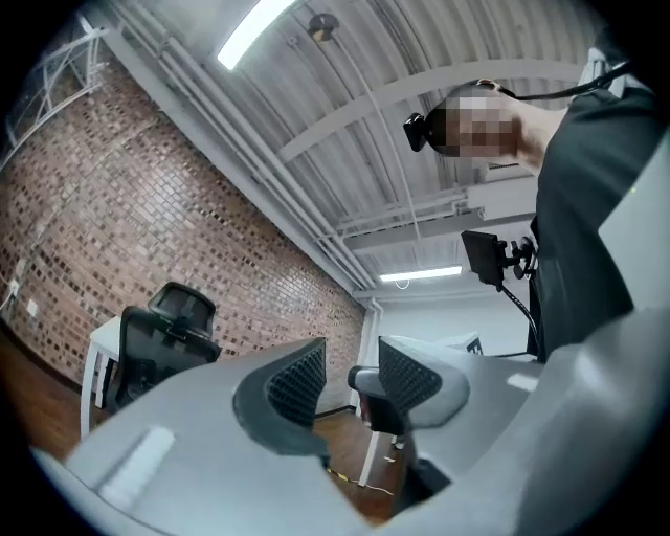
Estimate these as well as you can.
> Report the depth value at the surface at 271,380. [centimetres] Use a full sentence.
Relative to the camera, the surface at 271,380 sits at a depth of 5.7 centimetres.
